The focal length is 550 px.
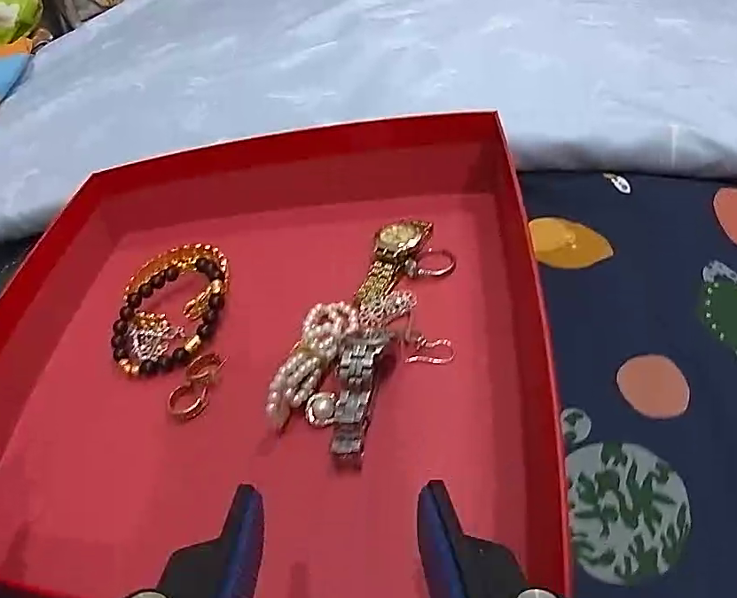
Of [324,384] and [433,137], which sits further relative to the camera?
[433,137]

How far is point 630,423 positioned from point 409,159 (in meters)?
0.174

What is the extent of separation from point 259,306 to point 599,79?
26.5 cm

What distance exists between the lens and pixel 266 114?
34.3 centimetres

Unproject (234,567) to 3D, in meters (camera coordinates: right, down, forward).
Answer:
(-0.023, 0.047, 0.086)

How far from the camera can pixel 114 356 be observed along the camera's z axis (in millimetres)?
241

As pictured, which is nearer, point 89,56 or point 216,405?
point 216,405

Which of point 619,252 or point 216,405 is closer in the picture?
point 216,405

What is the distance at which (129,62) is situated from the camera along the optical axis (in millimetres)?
530

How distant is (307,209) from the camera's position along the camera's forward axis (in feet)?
1.009

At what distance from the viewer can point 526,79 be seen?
333mm

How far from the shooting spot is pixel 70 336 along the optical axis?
0.886 ft

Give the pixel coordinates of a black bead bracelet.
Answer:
(168, 326)

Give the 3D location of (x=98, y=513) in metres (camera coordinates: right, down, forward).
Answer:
(-0.108, 0.084, 0.189)

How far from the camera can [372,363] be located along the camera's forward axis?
0.662ft

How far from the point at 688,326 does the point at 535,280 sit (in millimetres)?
93

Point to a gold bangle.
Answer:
(182,264)

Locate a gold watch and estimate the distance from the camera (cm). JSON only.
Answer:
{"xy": [395, 255], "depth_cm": 25.0}

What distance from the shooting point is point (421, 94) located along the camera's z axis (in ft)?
1.077

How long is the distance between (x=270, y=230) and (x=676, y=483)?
0.235 meters
